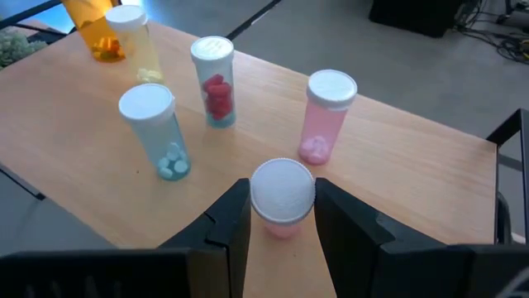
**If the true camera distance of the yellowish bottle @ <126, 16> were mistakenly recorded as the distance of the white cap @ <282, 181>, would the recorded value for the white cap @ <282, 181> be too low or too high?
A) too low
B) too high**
B

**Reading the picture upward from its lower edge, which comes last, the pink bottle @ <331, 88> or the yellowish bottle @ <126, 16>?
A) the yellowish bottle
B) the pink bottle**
A

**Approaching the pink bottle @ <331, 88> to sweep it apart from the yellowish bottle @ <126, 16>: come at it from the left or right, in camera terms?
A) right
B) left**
B

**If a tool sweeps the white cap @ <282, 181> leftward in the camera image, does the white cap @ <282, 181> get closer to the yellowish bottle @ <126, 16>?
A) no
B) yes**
B

